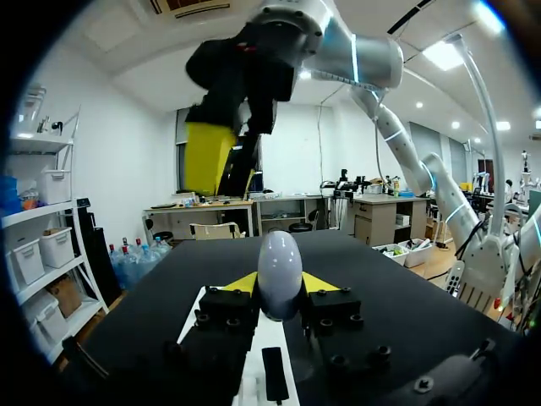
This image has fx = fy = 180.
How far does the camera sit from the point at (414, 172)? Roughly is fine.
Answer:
0.5 metres or so.
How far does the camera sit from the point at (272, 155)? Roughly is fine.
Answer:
2.9 metres or so.
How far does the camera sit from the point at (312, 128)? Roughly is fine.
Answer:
2.9 metres or so.
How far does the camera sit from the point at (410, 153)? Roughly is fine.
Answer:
0.5 metres or so.
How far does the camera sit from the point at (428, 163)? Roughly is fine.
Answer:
0.5 metres or so.
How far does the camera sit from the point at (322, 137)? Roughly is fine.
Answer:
2.9 metres or so.
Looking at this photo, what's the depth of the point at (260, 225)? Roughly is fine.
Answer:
Looks like 2.6 metres.
